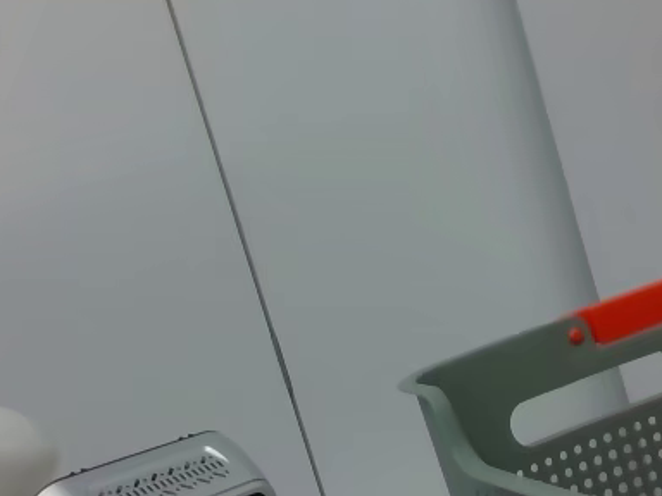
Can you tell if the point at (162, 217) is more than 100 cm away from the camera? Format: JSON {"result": false}
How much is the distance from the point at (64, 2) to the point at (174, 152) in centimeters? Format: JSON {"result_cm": 13.8}
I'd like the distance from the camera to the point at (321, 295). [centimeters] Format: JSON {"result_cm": 87.5}
